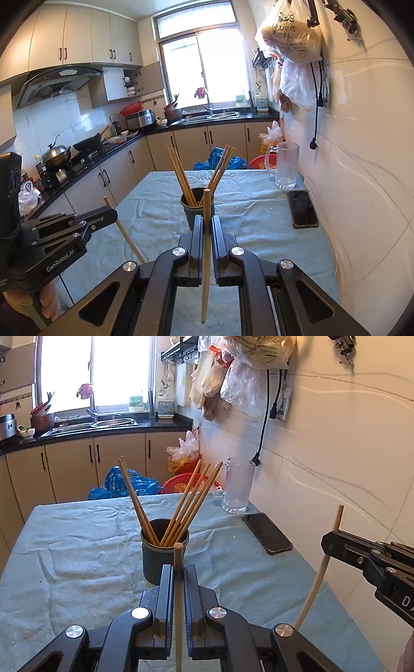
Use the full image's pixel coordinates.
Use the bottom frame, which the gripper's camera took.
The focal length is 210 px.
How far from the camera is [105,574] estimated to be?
36.4 centimetres

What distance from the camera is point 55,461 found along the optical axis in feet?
3.937

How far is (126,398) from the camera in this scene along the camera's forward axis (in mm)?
1753

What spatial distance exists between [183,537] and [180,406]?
1.597 meters

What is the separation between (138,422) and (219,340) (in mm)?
1138

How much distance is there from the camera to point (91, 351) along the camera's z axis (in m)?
1.376

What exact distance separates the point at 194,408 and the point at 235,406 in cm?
79.8

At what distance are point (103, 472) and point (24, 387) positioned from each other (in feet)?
4.055

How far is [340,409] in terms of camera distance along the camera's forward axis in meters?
0.454

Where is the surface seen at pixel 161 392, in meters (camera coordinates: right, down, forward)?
(-0.370, -0.986, 1.662)

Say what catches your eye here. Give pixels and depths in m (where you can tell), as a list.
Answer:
- dark round utensil holder (164,558): 0.332 m
- black phone (268,533): 0.547 m
- pale green cloth (84,562): 0.377 m
- glass mug (237,489)

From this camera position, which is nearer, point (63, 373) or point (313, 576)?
point (313, 576)

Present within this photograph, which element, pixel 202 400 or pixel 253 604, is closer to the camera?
pixel 253 604

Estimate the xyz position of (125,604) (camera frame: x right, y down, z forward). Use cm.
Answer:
(-13.4, 17.2, 31.5)

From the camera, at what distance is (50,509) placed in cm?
51.8

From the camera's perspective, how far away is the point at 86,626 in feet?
0.845

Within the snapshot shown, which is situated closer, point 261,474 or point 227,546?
point 227,546

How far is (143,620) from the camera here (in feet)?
0.229
